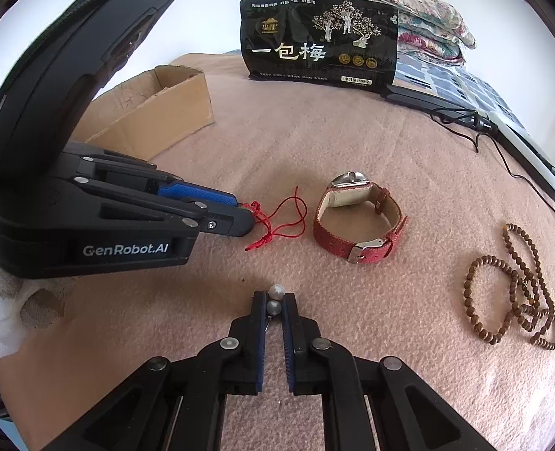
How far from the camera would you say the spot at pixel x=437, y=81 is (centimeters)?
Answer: 43.9 centimeters.
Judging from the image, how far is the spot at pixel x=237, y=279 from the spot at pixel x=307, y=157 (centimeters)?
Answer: 11.9 centimeters.
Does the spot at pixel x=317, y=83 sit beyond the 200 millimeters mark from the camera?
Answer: Yes.
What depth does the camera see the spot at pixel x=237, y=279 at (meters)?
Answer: 0.130 meters.
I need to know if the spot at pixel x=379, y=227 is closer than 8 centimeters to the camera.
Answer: No.
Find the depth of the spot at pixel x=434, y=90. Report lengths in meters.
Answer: 0.368 meters.
